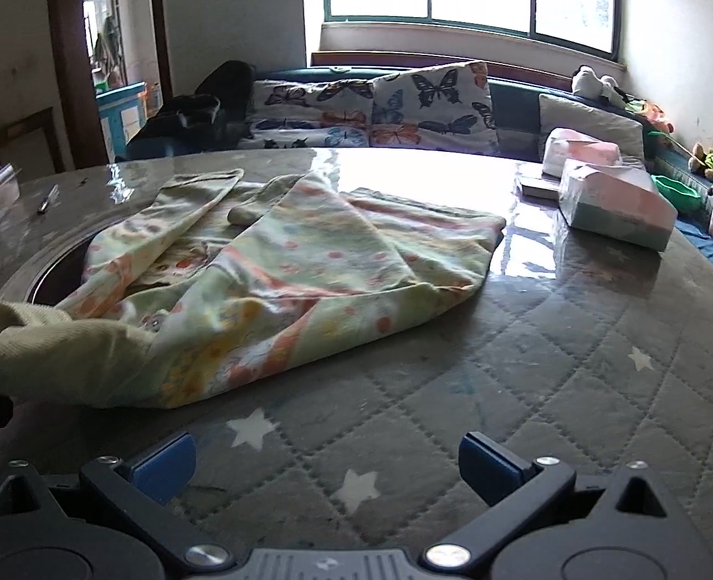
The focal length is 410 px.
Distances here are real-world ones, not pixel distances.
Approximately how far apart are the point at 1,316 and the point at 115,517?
13.2 centimetres

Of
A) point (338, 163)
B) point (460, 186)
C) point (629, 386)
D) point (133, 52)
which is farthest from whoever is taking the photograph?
point (133, 52)

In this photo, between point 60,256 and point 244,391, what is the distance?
11.66 inches

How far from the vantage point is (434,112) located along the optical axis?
1.742 m

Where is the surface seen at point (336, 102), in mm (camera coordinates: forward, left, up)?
(1756, 78, 863)

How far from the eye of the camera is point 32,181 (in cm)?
63.3

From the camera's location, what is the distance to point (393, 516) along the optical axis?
14.7 cm

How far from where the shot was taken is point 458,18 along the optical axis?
2.263 m

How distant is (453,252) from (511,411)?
15.1 centimetres

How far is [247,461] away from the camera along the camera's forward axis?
0.549 ft

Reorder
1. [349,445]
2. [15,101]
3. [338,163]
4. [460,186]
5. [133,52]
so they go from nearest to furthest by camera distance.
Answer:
[349,445], [460,186], [338,163], [15,101], [133,52]

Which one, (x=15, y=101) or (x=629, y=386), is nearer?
(x=629, y=386)

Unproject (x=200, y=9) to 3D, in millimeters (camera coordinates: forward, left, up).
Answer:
(1709, 779, 1526)

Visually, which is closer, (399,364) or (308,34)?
(399,364)

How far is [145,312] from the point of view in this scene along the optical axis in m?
0.251

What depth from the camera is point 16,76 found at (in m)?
1.791

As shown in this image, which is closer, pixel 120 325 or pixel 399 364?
pixel 120 325

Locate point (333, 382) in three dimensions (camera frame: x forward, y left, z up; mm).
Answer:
(209, 12, -47)

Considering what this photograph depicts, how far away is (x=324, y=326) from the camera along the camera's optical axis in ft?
0.733

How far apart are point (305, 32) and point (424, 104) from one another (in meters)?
0.725

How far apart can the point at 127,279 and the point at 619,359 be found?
0.334 metres

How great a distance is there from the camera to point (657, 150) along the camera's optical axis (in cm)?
168.2

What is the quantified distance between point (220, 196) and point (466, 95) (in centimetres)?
167.5
